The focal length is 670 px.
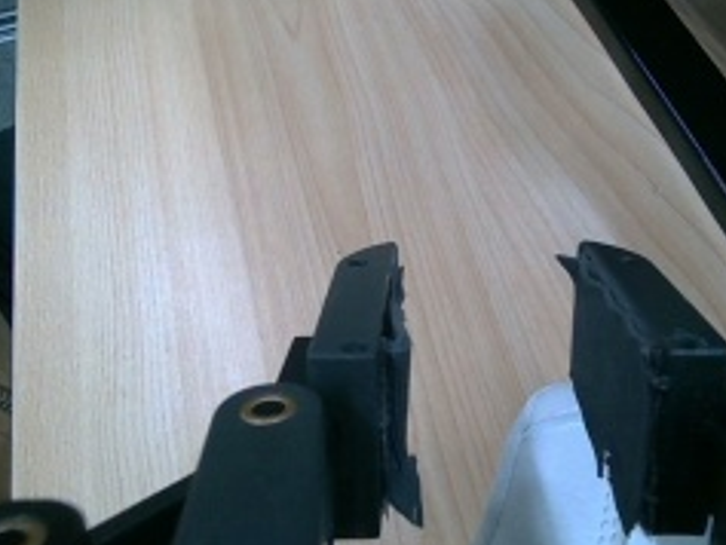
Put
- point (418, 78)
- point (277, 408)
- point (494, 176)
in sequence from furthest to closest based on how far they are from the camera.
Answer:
1. point (418, 78)
2. point (494, 176)
3. point (277, 408)

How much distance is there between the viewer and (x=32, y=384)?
9.17 inches

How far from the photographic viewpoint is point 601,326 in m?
0.088

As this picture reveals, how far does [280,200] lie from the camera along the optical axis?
25.5 cm

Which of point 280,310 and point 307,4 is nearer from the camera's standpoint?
point 280,310

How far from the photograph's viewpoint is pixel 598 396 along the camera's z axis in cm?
9.0

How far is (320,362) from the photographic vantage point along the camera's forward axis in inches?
3.00

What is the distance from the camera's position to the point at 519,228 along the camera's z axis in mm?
233

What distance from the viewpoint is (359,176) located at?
0.255 meters

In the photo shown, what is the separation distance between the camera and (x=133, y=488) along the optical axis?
0.209 m

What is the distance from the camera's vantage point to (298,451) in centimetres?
6.5

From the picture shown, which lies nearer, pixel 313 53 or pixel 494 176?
pixel 494 176

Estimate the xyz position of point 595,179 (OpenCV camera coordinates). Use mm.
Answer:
(87, -35, 239)

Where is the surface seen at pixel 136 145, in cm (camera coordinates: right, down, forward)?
(-9.2, -5.2, 28.0)

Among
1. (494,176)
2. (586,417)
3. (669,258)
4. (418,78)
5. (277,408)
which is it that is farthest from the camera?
(418,78)

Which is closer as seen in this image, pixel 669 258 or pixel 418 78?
pixel 669 258

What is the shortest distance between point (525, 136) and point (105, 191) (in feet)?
0.543

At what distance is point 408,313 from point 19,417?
0.130 meters

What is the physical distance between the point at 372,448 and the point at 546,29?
0.829 feet

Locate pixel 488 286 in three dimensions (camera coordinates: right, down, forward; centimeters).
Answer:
(4.3, 0.5, 22.4)

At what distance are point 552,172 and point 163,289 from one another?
0.147 m

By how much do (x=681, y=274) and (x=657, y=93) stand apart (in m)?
0.076

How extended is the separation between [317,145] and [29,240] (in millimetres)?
114
